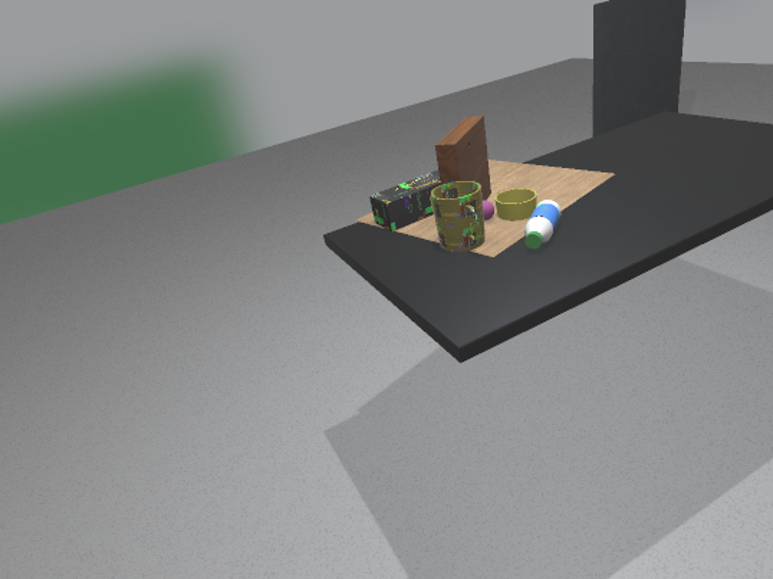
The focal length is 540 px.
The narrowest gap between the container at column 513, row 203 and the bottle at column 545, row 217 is 3.0cm.
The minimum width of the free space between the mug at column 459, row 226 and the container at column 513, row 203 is 7.1cm.
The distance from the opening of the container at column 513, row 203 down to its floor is 3.6cm.
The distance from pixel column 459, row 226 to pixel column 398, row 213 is 20.5cm.
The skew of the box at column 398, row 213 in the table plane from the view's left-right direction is 31 degrees.
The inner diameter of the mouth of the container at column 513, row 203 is 8.1cm.
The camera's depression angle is 29 degrees.
